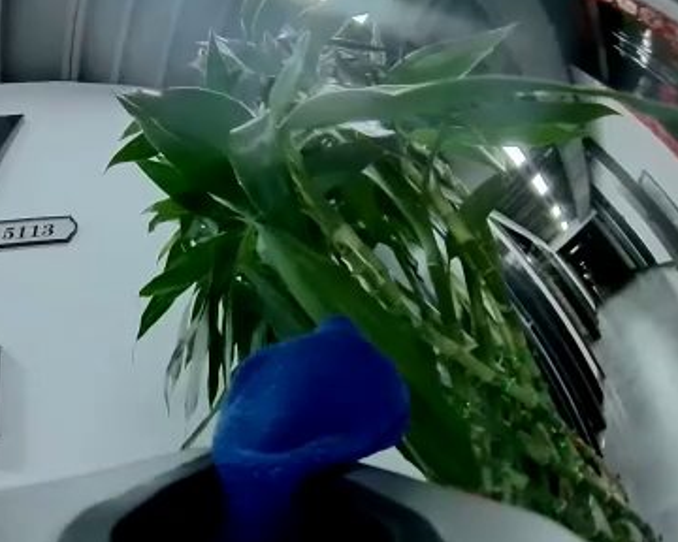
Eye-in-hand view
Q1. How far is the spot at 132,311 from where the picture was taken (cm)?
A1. Depth: 50.9 centimetres.

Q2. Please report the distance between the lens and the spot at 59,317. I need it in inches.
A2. About 15.6 inches from the camera.

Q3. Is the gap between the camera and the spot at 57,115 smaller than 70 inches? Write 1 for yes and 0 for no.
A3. 1

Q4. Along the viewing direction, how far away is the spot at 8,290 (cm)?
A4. It's roughly 34.9 centimetres from the lens.

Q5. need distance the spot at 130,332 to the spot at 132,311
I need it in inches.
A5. Somewhere around 2.2 inches.

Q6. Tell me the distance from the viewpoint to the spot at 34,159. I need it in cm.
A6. Approximately 61.0 centimetres.

